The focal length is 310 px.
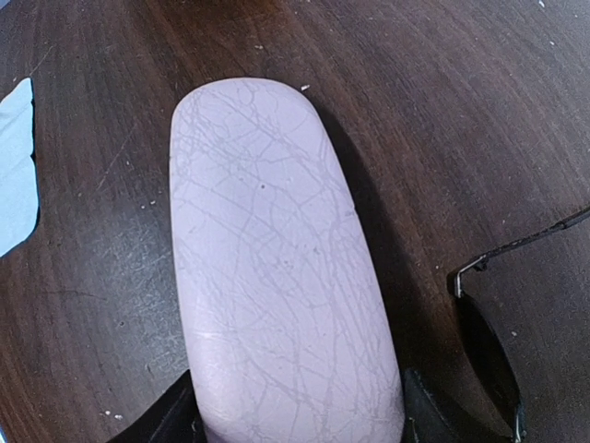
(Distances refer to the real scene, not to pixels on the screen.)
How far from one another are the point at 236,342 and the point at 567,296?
16.7cm

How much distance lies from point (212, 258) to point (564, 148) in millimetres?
200

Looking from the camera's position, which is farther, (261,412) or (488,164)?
(488,164)

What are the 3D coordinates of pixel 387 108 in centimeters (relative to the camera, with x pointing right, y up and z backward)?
(4.4, 5.5, -14.5)

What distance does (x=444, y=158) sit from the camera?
13.9cm

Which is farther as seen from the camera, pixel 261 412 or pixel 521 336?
pixel 521 336

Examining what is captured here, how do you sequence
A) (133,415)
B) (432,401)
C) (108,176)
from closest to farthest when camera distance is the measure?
(432,401)
(133,415)
(108,176)

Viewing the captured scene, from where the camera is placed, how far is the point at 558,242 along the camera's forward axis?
0.419 feet

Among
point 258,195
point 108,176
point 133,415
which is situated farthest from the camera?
point 108,176

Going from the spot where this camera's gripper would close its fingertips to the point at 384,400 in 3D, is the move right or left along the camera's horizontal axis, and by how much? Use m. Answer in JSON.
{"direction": "right", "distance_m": 0.023}

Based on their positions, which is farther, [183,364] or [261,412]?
[183,364]

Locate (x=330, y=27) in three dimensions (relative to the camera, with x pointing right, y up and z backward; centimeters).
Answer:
(1.8, 11.1, -15.8)

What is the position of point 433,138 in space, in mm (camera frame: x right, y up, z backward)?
(66, 39, -141)

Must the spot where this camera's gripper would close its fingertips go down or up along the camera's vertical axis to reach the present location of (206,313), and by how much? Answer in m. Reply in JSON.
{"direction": "up", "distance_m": 0.029}

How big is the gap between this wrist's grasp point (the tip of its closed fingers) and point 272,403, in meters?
0.023

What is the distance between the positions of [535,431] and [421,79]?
20.2 centimetres

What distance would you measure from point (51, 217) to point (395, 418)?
19.2 centimetres

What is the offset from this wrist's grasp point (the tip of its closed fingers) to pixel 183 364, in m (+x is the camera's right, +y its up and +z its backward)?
(-0.053, -0.010, -0.031)

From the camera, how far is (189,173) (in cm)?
9.8

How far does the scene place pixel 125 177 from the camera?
0.143 m

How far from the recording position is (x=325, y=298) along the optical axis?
0.087m

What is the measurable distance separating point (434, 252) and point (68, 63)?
0.869 ft

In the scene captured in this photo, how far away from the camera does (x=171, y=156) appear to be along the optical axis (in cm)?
10.6

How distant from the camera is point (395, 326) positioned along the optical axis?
124mm

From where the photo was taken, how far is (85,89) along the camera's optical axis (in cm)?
15.8

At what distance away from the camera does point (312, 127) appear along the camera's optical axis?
0.113 metres

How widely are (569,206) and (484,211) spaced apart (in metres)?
0.064
